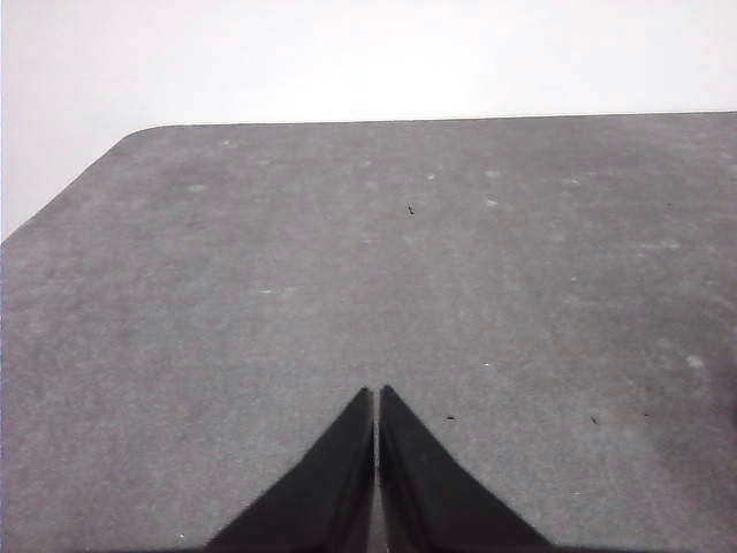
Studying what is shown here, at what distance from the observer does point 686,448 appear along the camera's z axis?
0.831 feet

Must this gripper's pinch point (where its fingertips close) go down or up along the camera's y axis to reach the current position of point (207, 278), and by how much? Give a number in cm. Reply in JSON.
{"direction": "up", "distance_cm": 2.9}

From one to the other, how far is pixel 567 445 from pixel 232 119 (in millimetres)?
604

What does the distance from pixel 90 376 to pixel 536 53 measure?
62.6cm

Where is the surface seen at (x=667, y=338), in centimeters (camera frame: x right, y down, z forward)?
(17.8, 3.7, 32.3)

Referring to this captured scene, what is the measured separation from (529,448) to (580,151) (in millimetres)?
443

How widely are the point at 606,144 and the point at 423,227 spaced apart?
303 millimetres

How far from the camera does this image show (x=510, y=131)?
66.5 centimetres

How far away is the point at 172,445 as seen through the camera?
0.865 feet

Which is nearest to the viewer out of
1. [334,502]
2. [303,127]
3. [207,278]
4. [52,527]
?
[334,502]

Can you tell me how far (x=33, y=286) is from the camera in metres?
0.390

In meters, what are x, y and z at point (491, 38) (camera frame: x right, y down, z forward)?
(0.144, -0.301, 0.662)

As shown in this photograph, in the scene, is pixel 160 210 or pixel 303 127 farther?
pixel 303 127

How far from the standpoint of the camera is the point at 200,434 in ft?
0.880

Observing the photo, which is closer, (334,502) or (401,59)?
(334,502)

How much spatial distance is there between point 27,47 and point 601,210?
27.04 inches

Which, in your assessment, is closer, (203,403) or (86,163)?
(203,403)

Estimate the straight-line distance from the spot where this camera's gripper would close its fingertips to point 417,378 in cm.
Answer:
17.8

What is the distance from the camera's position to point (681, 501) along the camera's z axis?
0.229m

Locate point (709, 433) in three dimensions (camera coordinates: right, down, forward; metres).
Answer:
(0.165, 0.078, 0.260)

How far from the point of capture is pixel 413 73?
0.681 metres

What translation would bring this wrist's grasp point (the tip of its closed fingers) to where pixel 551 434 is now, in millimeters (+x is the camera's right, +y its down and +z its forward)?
(86, 49, 139)

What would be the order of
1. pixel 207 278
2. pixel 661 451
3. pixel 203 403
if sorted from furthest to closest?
pixel 207 278 → pixel 203 403 → pixel 661 451

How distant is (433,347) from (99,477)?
188 millimetres

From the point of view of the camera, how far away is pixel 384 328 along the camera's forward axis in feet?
1.105

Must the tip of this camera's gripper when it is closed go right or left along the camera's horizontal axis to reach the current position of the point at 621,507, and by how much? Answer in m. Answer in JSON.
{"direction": "right", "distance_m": 0.105}

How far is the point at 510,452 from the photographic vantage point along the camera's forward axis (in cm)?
25.4
